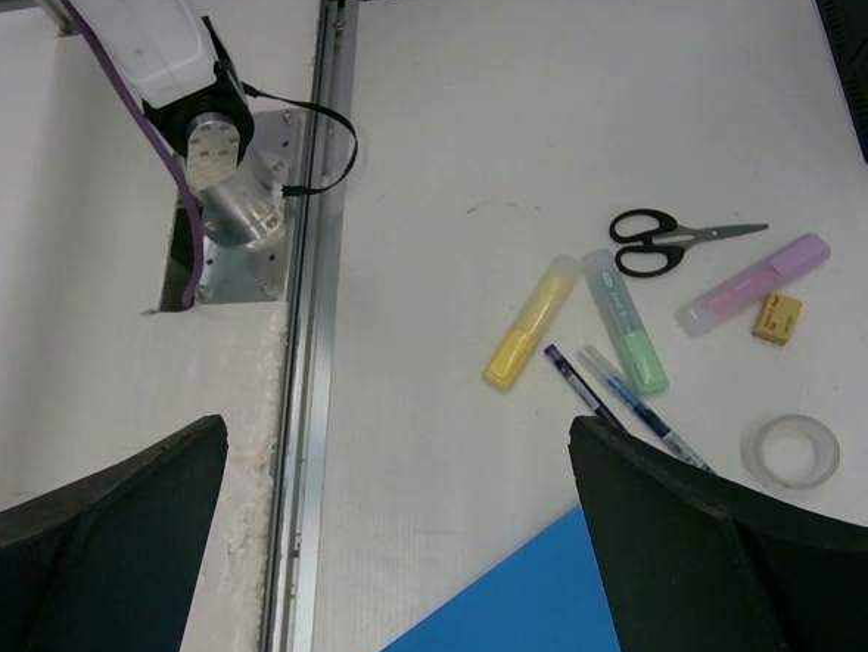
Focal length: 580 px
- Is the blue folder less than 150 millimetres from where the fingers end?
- no
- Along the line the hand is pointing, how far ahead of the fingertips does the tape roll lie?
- ~127 millimetres
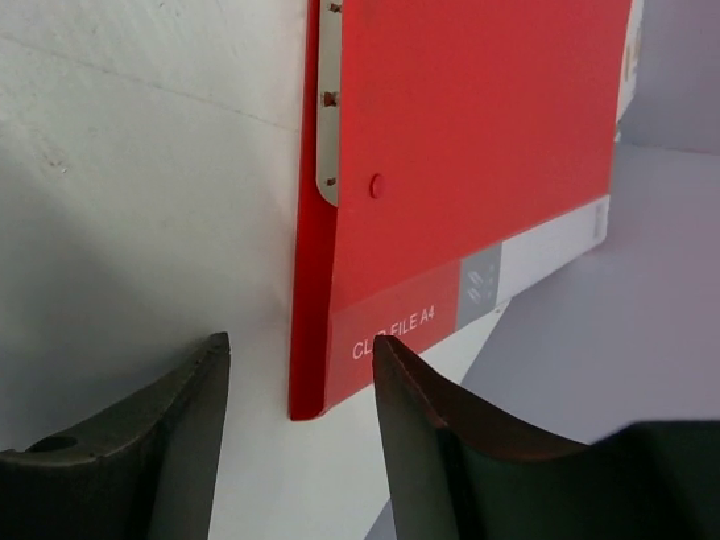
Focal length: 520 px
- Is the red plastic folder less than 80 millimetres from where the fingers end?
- no
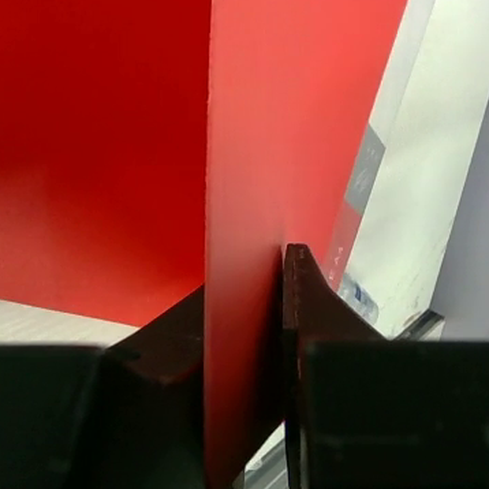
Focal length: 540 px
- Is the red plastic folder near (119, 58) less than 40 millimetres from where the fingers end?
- no
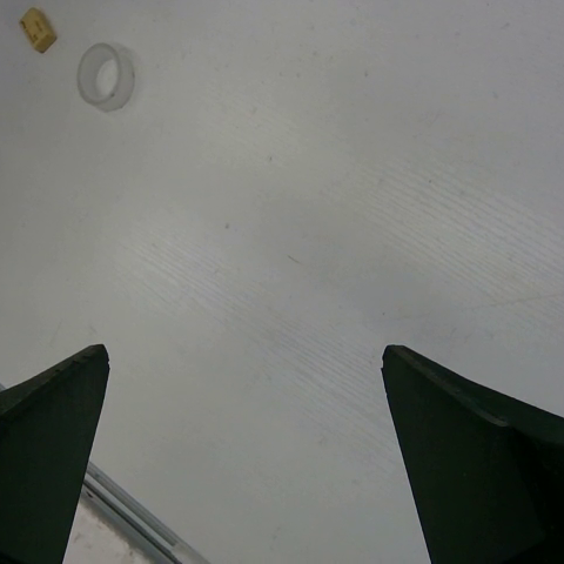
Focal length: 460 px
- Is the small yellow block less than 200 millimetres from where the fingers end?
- no
